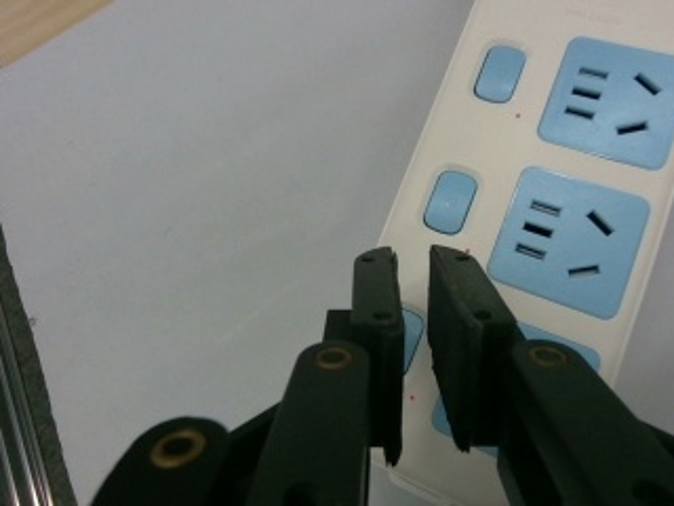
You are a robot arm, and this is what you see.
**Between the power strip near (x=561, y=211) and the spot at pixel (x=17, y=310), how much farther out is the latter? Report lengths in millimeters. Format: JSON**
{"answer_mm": 998}

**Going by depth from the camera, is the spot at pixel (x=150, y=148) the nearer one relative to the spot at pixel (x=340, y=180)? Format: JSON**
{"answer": false}

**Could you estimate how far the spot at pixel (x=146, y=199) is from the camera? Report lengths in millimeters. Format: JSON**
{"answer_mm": 194}

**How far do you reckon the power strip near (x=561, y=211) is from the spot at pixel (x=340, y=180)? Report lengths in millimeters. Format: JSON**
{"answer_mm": 81}

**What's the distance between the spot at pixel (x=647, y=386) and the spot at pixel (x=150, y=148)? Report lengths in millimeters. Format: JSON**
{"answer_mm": 203}

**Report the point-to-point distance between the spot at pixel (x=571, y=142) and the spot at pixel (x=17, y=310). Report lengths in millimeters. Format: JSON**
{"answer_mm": 1287}

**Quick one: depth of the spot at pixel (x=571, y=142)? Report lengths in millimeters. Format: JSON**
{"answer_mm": 121}

